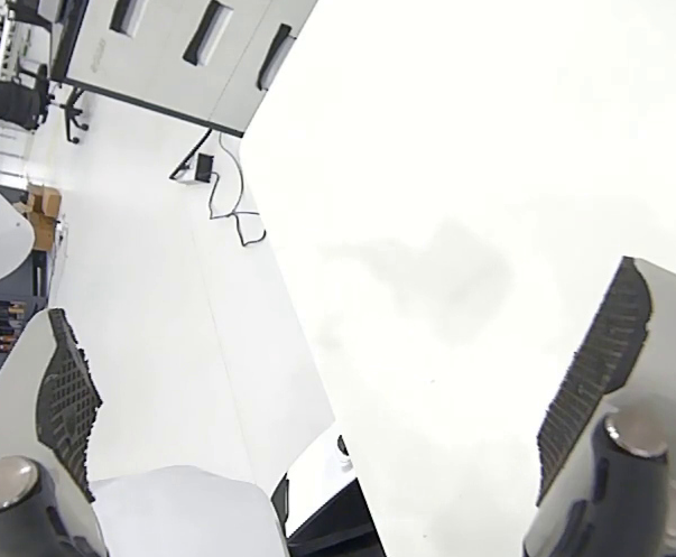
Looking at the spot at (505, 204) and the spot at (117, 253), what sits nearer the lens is the spot at (505, 204).
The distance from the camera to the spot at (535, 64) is 41.6 centimetres.
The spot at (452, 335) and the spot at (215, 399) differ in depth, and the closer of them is the spot at (452, 335).
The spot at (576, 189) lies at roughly 37.5 centimetres from the camera.
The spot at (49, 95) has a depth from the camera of 376.5 centimetres.
